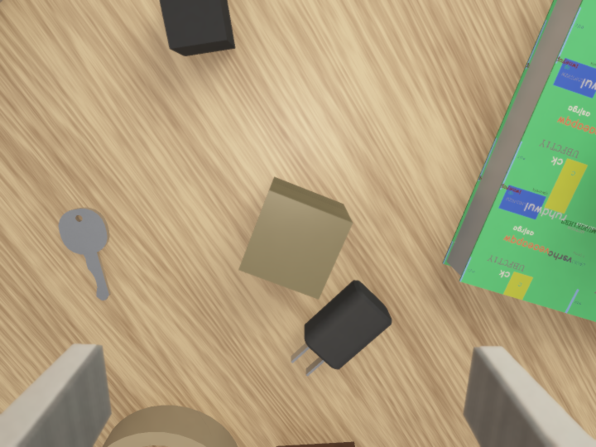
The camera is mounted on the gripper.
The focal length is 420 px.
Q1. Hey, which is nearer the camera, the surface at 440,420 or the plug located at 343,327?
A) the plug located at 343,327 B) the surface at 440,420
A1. A) the plug located at 343,327

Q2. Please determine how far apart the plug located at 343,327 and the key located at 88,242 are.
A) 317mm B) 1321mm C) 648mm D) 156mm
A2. D) 156mm

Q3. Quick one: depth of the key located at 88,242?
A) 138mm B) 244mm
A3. B) 244mm

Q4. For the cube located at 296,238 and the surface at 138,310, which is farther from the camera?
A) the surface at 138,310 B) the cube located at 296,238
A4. A) the surface at 138,310

